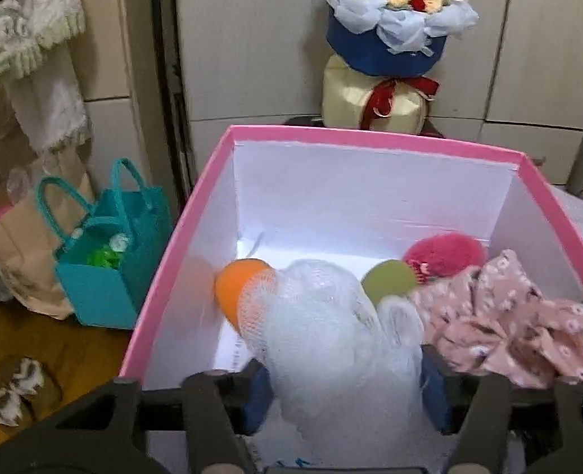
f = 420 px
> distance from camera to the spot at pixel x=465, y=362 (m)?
About 0.13 m
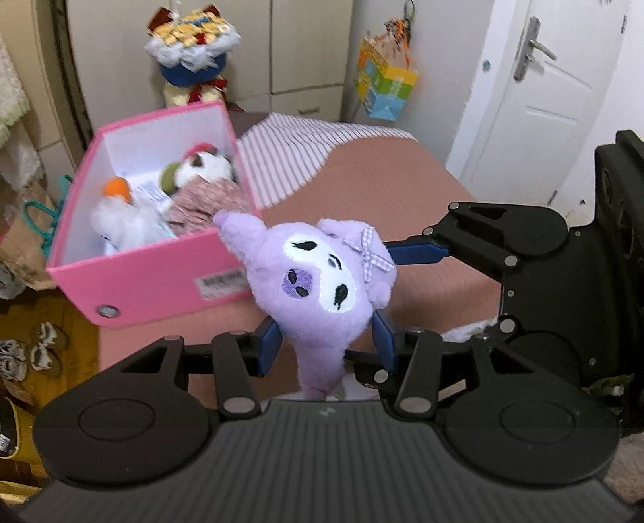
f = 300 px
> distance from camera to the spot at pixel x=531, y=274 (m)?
About 0.13 m
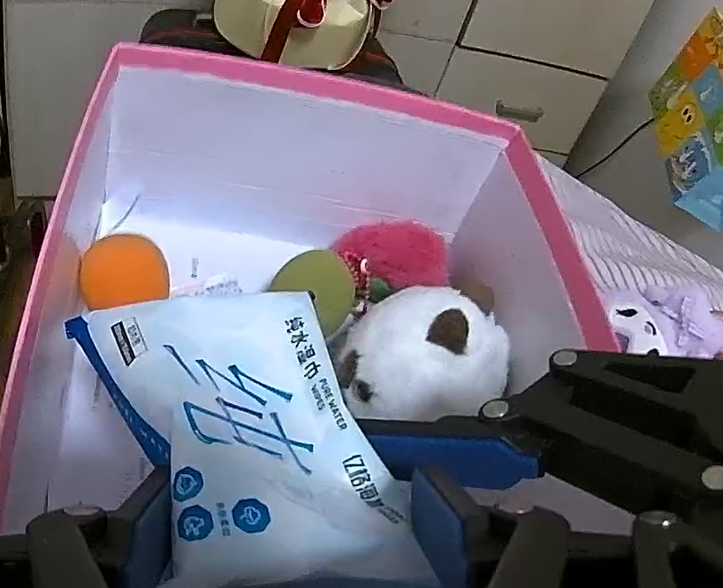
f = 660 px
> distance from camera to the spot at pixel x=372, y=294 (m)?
About 0.32 m
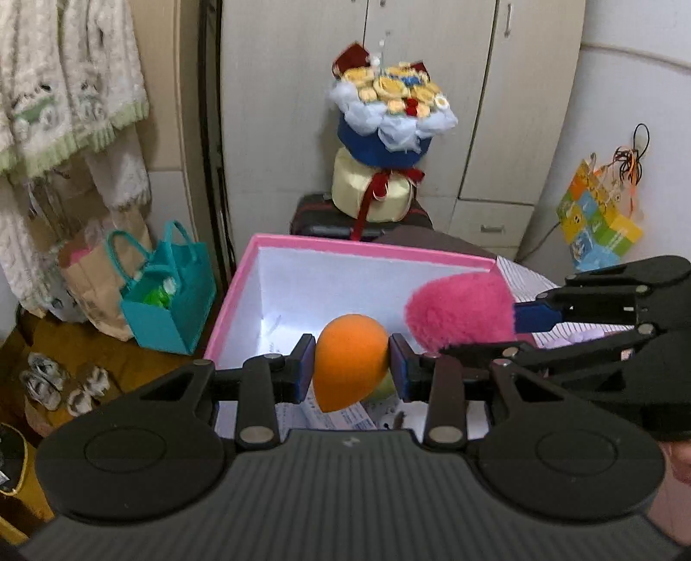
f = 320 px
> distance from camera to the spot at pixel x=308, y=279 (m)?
About 0.27 m
